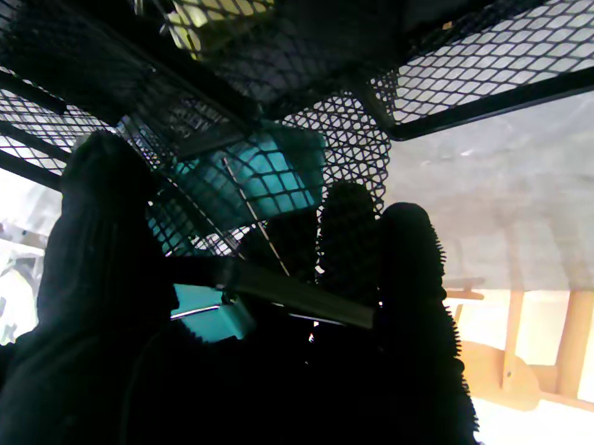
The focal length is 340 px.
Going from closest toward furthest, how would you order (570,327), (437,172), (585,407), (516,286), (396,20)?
(396,20) < (437,172) < (585,407) < (570,327) < (516,286)

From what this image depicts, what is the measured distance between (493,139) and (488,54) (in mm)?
51

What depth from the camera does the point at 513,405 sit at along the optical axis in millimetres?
327

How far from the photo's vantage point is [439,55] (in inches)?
4.87

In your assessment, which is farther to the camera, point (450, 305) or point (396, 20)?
point (450, 305)

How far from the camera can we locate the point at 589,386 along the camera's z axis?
0.302 m

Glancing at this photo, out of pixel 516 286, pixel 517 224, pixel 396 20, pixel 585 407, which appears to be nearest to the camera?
pixel 396 20

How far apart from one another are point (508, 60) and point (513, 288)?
33.3 cm

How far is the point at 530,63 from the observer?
0.397 ft

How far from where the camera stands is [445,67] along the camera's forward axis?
12.8cm

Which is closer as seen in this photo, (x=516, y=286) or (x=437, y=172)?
(x=437, y=172)

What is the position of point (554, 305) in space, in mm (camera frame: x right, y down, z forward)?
(256, 83, 356)

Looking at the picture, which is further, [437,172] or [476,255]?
[476,255]

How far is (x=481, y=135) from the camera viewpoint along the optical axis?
0.523 feet

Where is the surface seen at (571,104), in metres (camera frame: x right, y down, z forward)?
(0.103, -0.044, 0.135)

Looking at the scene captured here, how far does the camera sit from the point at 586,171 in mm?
171

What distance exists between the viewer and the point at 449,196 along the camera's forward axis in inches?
8.56

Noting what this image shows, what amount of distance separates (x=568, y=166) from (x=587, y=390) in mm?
245

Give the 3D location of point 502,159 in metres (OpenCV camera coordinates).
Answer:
(0.100, -0.031, 0.174)

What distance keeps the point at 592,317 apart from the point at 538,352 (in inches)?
2.23

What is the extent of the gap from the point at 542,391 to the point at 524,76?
12.44 inches

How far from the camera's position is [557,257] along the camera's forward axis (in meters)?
0.279

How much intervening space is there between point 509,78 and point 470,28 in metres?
0.028
